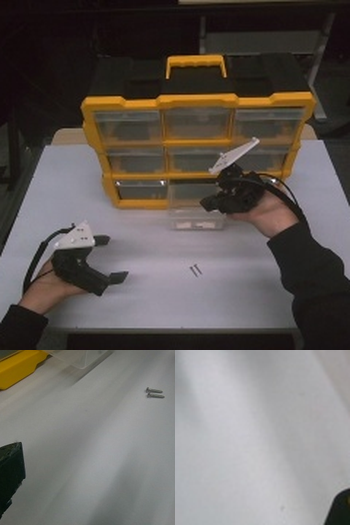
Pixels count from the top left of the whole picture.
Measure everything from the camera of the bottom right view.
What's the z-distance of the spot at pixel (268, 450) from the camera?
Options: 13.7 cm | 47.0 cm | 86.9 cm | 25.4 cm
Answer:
25.4 cm
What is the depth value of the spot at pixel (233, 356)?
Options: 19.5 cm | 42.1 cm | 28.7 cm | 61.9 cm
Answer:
28.7 cm
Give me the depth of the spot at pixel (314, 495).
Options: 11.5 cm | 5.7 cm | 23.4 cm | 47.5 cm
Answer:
23.4 cm
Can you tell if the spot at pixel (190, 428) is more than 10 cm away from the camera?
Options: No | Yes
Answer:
Yes
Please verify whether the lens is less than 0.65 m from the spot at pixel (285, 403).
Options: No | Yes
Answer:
Yes
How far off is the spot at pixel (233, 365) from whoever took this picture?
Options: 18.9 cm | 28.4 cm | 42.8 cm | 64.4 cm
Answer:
28.4 cm
